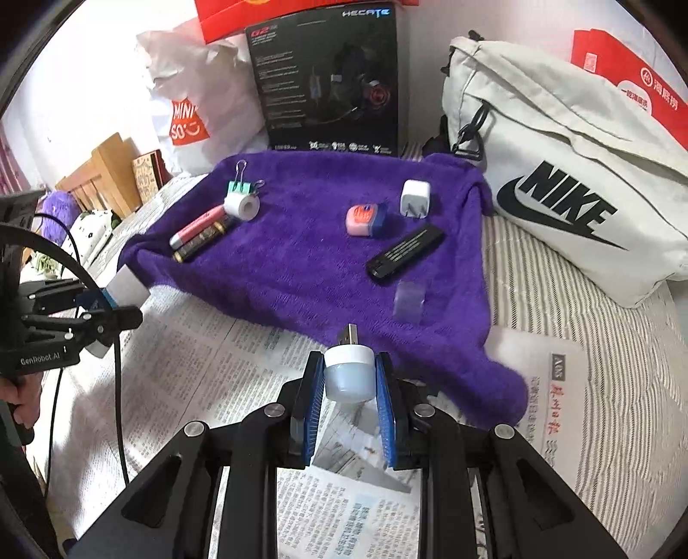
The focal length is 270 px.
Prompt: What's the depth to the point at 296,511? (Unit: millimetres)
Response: Looks like 111 mm.

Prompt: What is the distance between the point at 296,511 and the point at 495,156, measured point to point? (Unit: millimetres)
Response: About 321 mm, straight-line.

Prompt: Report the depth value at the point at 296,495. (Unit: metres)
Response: That's 0.119 m.

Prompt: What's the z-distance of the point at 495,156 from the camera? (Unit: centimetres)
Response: Roughly 20.2 cm from the viewpoint.

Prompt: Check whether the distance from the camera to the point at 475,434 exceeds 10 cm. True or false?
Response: false

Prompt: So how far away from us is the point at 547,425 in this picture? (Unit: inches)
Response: I'd estimate 4.8 in.

